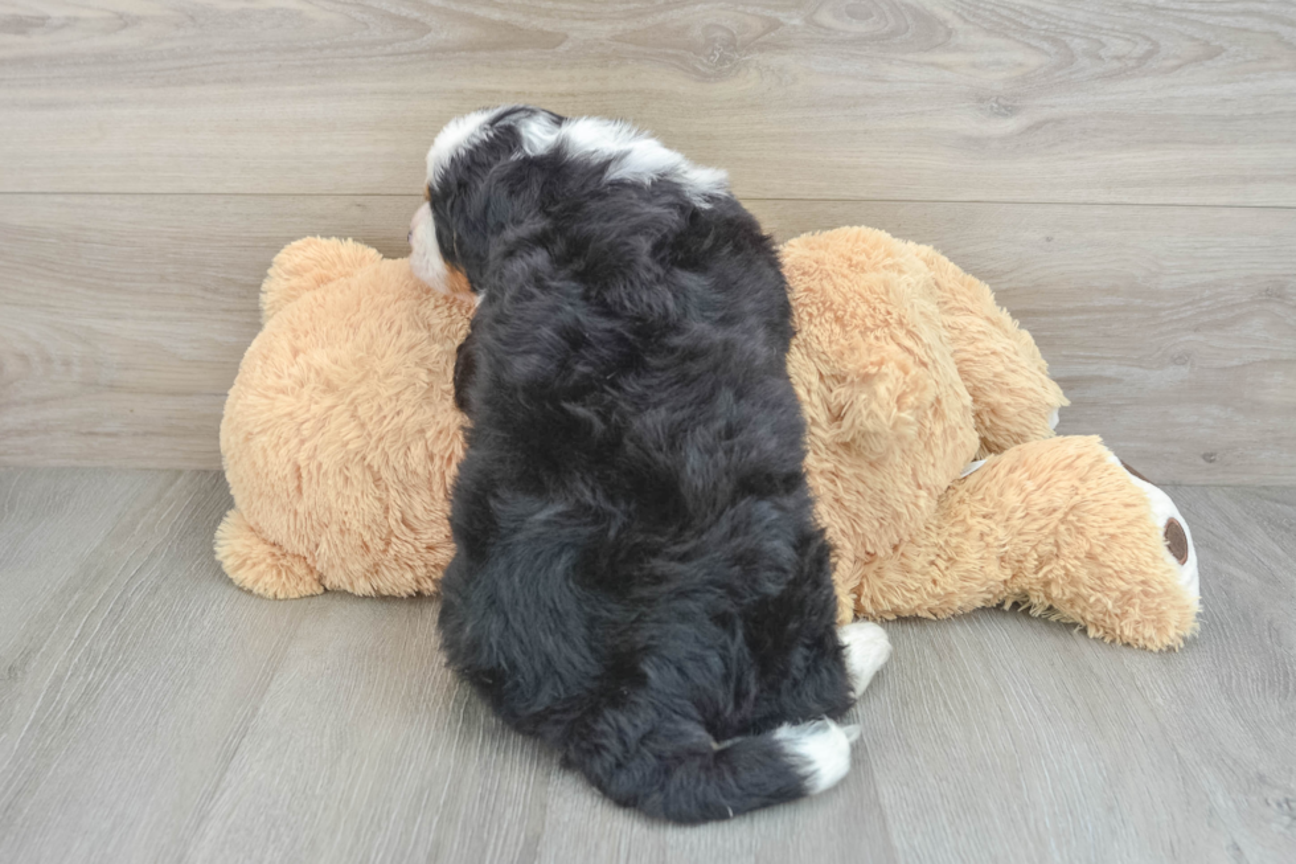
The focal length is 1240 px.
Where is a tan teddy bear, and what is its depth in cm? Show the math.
Pixel: (872, 453)
Endpoints: (230, 406), (1169, 499)
Span in the image = √((1169 − 230)² + (499 − 406)²) = 944 px
Actual span ≈ 57.5 cm
Distance from the camera = focal length × actual span ÷ span in the image = 1240 × 57.5 ÷ 944 = 75.5 cm
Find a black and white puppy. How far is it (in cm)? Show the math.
Pixel: (634, 471)
Endpoints: (538, 111), (724, 815)
Span in the image = √((724 − 538)² + (815 − 111)²) = 728 px
Actual span ≈ 36.8 cm
Distance from the camera = focal length × actual span ÷ span in the image = 1240 × 36.8 ÷ 728 = 62.7 cm
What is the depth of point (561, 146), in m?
0.663
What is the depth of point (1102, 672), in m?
0.710
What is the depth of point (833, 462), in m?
0.725
